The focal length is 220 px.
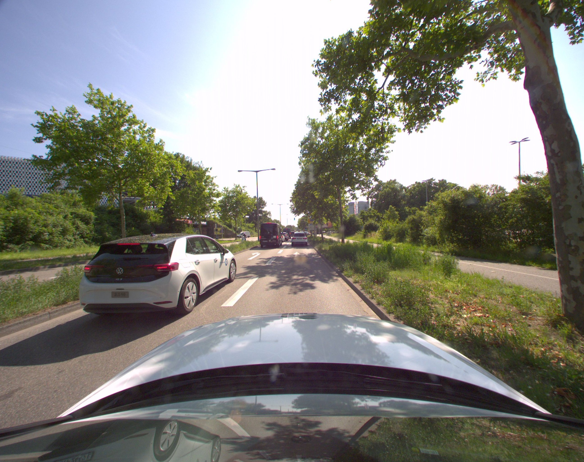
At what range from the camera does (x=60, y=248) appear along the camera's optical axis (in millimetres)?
22058

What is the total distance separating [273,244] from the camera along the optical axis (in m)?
21.9

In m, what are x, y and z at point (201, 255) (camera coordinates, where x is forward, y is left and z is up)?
(4.98, 2.15, -0.57)

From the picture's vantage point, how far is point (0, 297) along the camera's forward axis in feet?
14.0

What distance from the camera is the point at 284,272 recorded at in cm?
842

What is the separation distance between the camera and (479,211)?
1299 centimetres

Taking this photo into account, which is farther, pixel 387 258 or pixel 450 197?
pixel 450 197

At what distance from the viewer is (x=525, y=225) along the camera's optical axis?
403 inches

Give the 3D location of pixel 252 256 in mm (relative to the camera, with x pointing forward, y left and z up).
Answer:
(14620, 2901, -1746)

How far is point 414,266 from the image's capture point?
777cm

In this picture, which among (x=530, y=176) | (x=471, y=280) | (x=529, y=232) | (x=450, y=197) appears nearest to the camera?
(x=471, y=280)

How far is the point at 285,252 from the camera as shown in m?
17.7

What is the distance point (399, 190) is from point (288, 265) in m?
80.7

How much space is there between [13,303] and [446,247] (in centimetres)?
1890

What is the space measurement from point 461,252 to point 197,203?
28699mm

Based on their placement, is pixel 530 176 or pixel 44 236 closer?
pixel 530 176

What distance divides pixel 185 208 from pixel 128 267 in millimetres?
27820

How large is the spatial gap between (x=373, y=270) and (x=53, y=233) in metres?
31.0

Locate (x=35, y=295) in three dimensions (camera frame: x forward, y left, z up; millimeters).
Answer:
(4414, 5268, -1304)

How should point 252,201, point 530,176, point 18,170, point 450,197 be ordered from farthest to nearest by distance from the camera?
point 18,170 → point 252,201 → point 450,197 → point 530,176

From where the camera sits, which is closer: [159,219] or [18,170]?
[159,219]

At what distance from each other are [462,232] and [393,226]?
11.1m

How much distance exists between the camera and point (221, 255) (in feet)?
20.2
